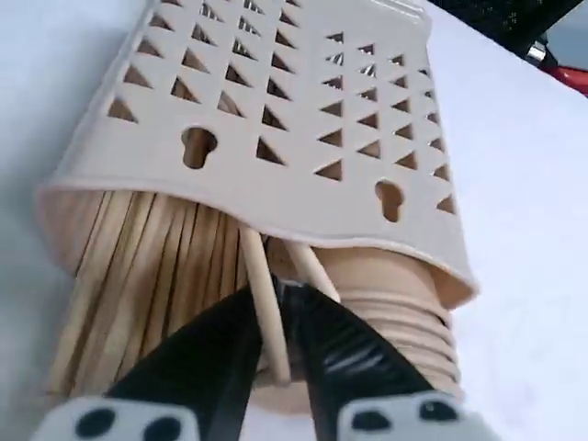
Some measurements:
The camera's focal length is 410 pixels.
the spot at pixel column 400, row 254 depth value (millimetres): 162
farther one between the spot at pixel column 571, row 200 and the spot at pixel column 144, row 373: spot at pixel column 571, row 200
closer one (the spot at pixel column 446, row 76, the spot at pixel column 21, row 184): spot at pixel column 21, row 184
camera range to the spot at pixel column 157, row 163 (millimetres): 136
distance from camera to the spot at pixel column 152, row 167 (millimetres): 135
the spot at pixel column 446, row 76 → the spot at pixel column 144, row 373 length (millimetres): 309
